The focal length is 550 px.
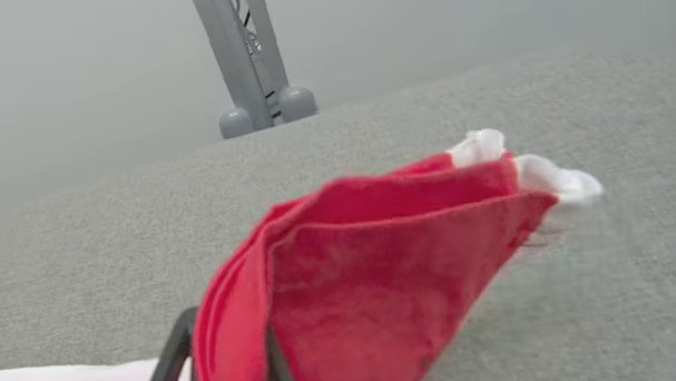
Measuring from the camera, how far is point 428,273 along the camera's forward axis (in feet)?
0.477

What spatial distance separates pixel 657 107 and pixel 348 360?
0.715ft

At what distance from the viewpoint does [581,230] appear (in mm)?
233

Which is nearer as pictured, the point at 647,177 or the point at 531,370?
the point at 531,370

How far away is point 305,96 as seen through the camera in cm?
66.2

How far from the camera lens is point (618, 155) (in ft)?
0.872

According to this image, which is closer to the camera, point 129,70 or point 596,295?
point 596,295

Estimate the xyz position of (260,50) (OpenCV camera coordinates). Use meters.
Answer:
(-0.088, -0.152, 0.627)

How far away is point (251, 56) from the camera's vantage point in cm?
63.1

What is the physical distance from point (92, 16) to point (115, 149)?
165mm

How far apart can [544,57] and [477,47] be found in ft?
1.032

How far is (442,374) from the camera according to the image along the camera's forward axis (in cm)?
19.1

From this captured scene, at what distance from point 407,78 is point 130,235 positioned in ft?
1.453

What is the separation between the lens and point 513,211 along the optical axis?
0.484 ft

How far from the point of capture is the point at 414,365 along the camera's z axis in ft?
0.487

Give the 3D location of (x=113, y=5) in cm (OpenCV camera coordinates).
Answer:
(-23.0, -19.2, 55.9)

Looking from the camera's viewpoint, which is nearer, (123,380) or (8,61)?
(123,380)

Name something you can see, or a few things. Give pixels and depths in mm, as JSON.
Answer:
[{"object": "cloth", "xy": [381, 272], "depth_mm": 137}]
